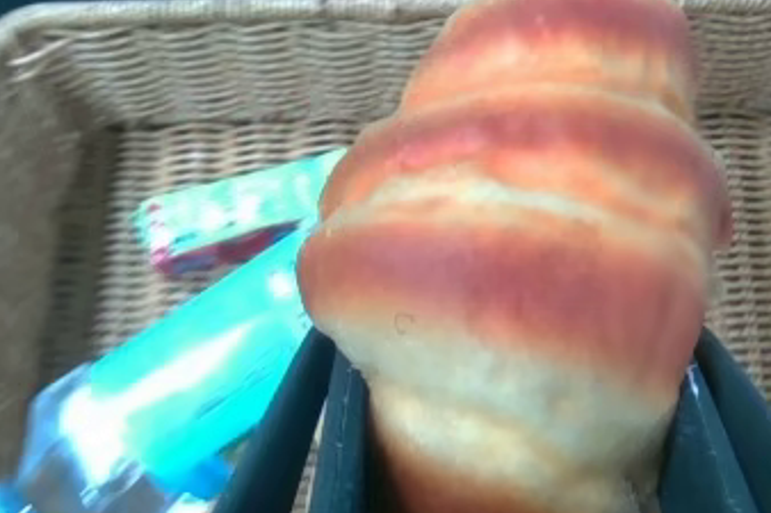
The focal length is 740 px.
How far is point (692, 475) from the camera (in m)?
0.092
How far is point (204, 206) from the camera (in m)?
0.297
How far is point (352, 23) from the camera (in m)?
0.283
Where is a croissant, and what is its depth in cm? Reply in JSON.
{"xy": [525, 204], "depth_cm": 8.9}
